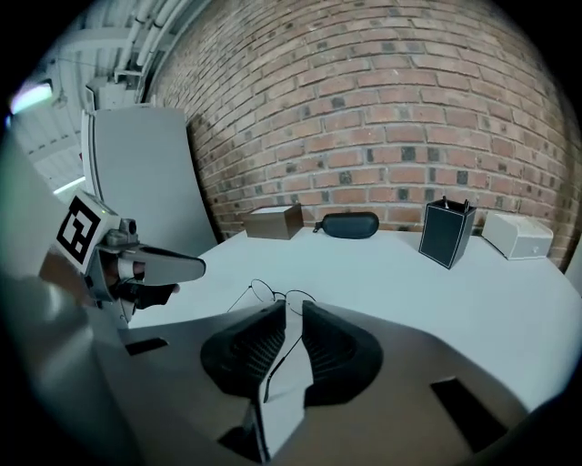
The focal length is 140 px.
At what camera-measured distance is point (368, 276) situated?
0.244 m

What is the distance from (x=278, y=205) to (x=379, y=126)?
44.7 centimetres

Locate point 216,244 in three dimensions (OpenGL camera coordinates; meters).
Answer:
(-0.486, -0.068, -0.799)

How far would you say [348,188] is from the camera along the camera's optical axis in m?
0.413

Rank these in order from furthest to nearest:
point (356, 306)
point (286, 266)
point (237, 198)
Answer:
point (237, 198) → point (286, 266) → point (356, 306)

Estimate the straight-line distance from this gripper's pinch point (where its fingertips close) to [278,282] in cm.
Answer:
18.4

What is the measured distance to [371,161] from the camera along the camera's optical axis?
0.347 metres

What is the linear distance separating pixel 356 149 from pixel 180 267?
480 millimetres

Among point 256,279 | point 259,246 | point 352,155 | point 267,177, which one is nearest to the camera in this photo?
point 256,279

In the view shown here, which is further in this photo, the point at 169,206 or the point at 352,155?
the point at 169,206

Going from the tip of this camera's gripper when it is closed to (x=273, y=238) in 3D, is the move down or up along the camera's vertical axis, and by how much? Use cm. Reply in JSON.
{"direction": "up", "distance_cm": 3.7}

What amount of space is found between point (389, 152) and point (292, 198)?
1.186 feet

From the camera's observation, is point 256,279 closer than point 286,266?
Yes

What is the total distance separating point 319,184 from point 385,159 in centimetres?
21.9

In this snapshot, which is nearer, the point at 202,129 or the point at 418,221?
the point at 418,221

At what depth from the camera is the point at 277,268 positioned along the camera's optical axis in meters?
0.327

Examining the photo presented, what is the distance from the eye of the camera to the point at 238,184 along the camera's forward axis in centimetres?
61.4

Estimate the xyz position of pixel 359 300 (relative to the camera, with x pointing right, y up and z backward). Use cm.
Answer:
(10.7, -11.1, -20.2)

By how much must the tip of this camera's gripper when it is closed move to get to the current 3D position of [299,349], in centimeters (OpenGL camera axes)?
(1.4, -10.1, -4.4)

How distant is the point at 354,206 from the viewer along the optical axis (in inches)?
16.86

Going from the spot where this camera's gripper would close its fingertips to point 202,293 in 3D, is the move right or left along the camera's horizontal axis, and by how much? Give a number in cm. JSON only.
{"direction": "left", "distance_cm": 21.3}

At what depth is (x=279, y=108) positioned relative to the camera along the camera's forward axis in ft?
1.260

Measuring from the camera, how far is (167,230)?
1.762 feet

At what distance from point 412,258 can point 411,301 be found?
0.422 feet

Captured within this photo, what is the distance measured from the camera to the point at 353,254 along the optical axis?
319 millimetres

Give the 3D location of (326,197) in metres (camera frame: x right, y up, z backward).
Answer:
(0.110, 0.123, -0.461)

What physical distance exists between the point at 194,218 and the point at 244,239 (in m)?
0.394
